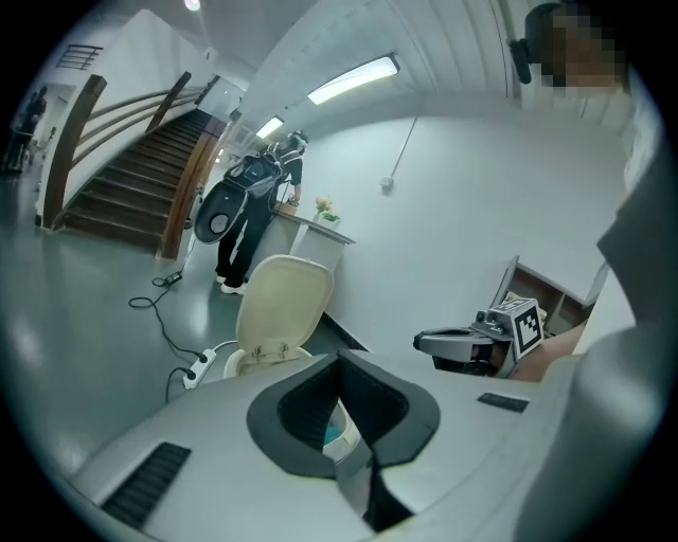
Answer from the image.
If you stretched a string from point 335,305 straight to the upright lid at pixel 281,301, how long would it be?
1.14 m
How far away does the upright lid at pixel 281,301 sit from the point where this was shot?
0.32 m
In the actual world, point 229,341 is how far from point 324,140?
2.72 m
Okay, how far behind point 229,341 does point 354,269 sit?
0.63 m
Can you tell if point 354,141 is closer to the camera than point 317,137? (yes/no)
yes
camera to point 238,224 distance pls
1.14 m
